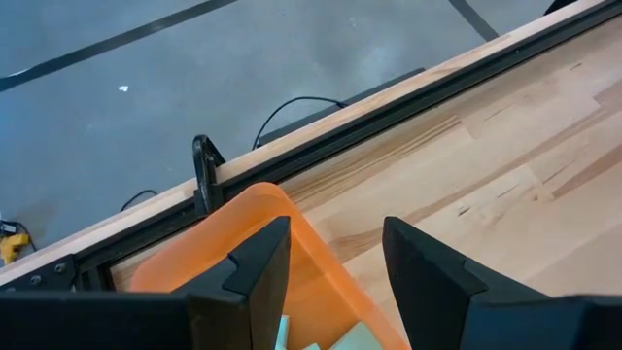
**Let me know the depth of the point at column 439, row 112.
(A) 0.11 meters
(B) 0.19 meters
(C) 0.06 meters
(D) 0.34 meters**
D

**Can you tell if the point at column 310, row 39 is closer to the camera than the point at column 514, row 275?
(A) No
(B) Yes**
A

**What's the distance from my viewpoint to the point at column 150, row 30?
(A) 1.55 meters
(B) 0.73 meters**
A

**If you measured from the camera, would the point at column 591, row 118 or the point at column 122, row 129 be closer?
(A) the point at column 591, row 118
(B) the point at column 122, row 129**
A

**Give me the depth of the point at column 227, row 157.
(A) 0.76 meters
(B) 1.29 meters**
B

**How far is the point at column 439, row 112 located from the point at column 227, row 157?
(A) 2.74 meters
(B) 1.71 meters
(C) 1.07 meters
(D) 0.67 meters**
C

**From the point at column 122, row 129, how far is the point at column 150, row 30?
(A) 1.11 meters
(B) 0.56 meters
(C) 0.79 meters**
B

